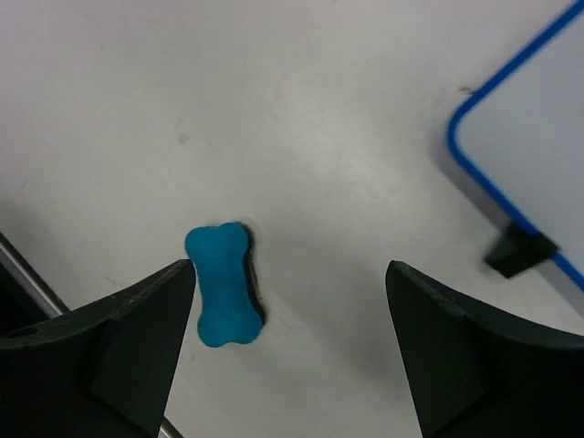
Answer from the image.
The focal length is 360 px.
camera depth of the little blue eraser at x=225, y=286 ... 20.6cm
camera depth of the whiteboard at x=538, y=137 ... 16.7cm
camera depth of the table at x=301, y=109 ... 22.2cm
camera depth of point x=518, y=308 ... 21.0cm
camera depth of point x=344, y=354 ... 22.1cm
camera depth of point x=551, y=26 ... 15.1cm
